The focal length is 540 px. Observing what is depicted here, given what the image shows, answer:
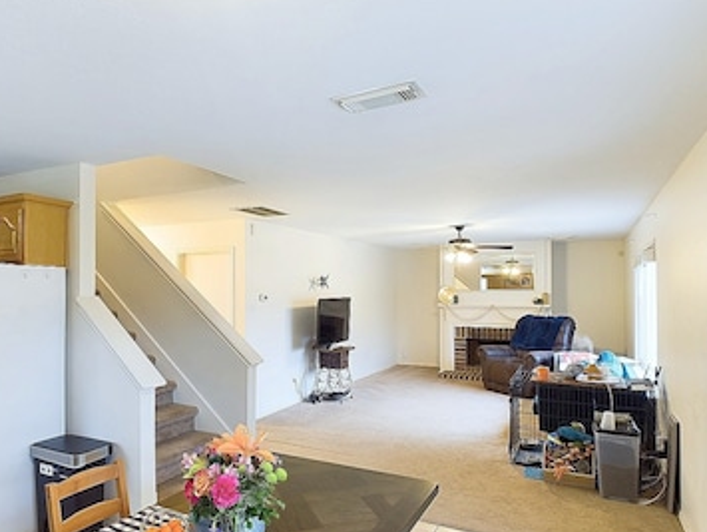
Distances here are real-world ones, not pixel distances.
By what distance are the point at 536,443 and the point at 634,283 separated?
327 centimetres

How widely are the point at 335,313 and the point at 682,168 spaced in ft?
14.5

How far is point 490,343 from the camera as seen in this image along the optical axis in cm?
989

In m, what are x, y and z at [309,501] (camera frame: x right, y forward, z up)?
(-0.18, 2.05, -0.90)

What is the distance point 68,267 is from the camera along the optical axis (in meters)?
3.45

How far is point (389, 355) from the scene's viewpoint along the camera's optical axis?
10.4 m

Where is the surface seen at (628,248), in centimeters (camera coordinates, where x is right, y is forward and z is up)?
(401, 880, 26)

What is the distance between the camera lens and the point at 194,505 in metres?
1.52

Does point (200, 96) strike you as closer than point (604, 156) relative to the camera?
Yes

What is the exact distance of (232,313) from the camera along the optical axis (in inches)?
250

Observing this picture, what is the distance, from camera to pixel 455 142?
3.24m

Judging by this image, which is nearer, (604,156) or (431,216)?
(604,156)

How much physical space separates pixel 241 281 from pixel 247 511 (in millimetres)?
4884

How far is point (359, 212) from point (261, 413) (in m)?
2.67

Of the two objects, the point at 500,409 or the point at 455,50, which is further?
the point at 500,409

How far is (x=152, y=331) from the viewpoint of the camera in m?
4.78

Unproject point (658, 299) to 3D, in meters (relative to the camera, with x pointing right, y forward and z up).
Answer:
(2.61, 5.18, -0.30)

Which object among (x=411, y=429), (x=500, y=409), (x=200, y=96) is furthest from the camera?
(x=500, y=409)

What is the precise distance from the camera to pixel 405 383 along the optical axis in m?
8.80

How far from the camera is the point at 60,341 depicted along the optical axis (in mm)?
3342

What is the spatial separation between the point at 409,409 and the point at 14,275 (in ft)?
17.0

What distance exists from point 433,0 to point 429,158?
196 cm

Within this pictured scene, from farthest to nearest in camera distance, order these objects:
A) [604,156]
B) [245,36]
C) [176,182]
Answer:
[176,182], [604,156], [245,36]
